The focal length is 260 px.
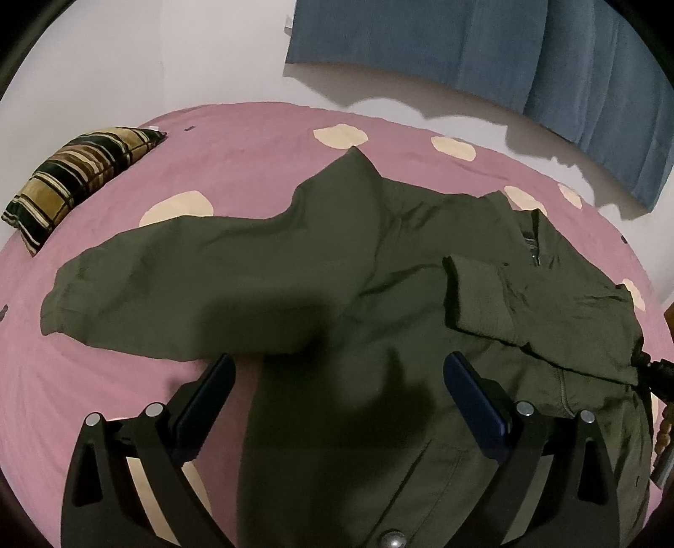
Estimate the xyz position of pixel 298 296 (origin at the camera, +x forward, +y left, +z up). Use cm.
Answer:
(17.3, 2.9, -0.8)

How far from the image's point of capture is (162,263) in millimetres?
196

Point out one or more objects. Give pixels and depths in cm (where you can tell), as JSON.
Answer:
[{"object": "striped pillow", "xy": [80, 177]}, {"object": "blue curtain", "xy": [506, 63]}, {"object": "green jacket", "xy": [337, 295], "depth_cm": 17.6}, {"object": "bed", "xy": [253, 169], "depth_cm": 34.7}]

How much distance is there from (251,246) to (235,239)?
1.8 cm

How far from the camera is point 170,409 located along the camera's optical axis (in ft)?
0.206

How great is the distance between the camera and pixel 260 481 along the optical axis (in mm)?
110

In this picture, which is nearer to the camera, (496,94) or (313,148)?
(313,148)

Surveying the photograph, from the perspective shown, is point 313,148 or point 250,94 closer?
point 313,148

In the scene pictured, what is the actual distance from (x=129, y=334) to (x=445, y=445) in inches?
9.85

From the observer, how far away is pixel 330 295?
0.572 ft

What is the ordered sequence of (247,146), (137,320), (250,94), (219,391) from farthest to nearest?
1. (250,94)
2. (247,146)
3. (137,320)
4. (219,391)

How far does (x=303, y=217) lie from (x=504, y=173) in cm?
50.5

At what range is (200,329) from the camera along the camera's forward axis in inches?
6.61

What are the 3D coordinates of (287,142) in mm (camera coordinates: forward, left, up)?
(412, 97, 254)

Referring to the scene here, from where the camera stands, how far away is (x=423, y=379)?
0.557 feet

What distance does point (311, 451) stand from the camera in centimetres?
12.6

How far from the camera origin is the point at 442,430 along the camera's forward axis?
144 mm

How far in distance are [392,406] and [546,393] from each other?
0.539ft
